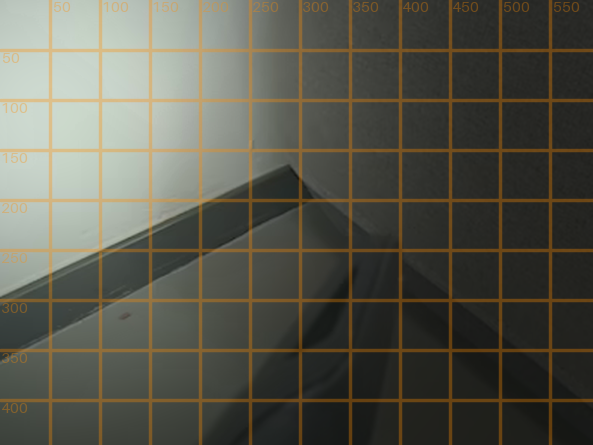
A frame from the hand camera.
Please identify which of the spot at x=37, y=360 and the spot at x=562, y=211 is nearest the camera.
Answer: the spot at x=562, y=211
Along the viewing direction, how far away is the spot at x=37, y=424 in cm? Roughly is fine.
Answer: 56 cm
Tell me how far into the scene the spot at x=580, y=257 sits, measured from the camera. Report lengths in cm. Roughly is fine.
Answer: 35 cm
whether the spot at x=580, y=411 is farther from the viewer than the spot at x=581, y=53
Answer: yes
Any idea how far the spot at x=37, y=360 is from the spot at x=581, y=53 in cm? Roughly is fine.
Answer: 45 cm
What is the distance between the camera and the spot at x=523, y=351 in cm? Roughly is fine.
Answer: 42 cm
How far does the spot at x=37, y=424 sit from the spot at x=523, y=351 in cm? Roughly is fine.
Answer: 33 cm
